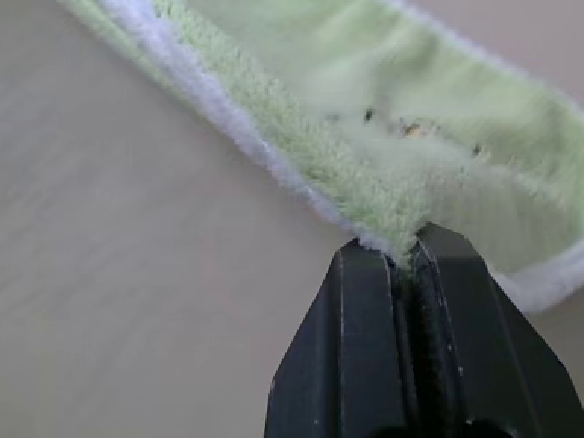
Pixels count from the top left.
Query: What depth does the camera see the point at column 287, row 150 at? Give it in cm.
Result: 10 cm
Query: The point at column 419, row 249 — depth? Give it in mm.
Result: 81 mm
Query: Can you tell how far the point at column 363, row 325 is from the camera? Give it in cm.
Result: 7 cm
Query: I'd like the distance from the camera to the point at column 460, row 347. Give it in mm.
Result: 64 mm
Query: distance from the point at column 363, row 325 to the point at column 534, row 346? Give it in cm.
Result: 2 cm
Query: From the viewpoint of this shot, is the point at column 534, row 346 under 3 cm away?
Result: no
